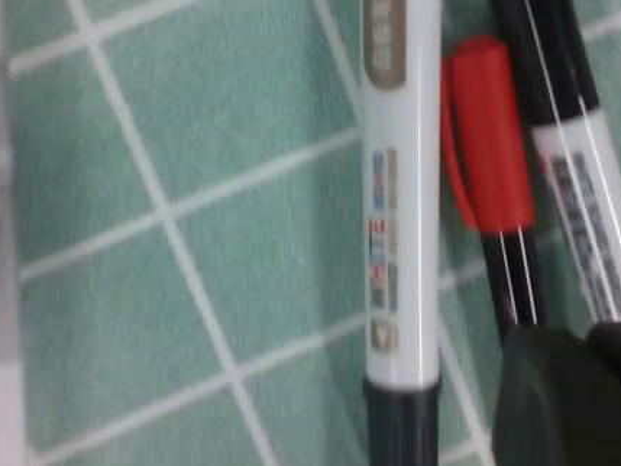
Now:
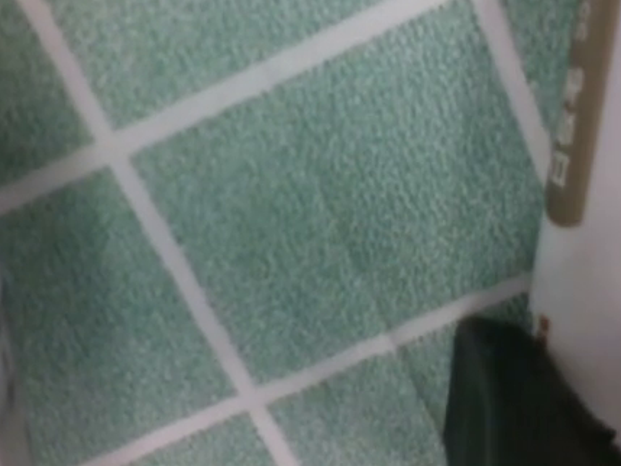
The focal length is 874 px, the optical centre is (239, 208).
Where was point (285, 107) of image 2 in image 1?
[195, 18]
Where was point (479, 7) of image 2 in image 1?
out of view
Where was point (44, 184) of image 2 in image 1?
[44, 56]
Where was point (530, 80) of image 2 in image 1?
[334, 15]
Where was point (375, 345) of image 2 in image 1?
[245, 178]
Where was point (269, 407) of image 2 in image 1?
[176, 220]
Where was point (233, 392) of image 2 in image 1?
[153, 209]
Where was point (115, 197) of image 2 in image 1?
[88, 68]
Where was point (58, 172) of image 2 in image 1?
[55, 48]
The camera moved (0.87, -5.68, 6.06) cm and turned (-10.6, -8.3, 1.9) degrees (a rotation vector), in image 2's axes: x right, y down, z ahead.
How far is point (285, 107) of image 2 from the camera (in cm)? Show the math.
Same point in image 1: (195, 18)
Lens distortion: small
Corrected for the turn = (195, 18) rotated by (10.6, 8.3, -1.9) degrees = (314, -162)
Parallax in y = -162 - 107 = -269 px
Pixels from centre = -162 - 208 = -370 px
Depth = (focal length · move down - pixels from centre · move ahead) / parallax = (874 · (-5.68) - (-370) · 6.06) / (-269) = (-4964.32 - (-2242.2)) / (-269) = -2722.12 / (-269) = 10.1 cm
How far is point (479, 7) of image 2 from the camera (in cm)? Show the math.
Same point in image 1: out of view, so can't triangulate
Estimated depth ≈ 9.8 cm
